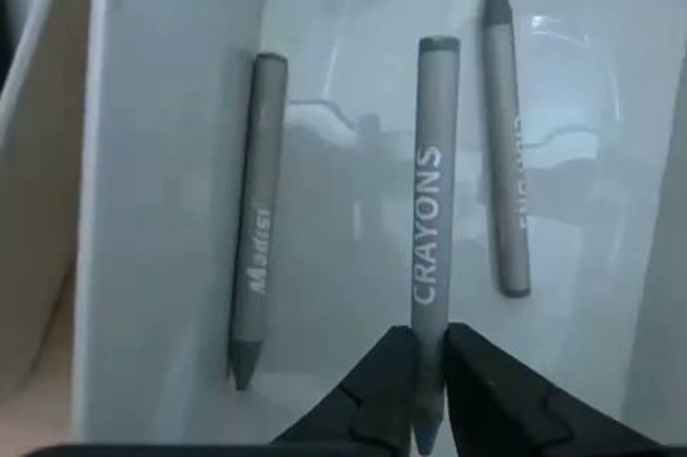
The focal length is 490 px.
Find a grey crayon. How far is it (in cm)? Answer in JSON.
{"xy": [426, 226], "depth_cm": 9.3}
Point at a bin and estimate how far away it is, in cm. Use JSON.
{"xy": [604, 166], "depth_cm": 14.9}
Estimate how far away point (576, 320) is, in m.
0.153
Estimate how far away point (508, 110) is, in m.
0.139
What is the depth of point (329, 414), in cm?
6.6
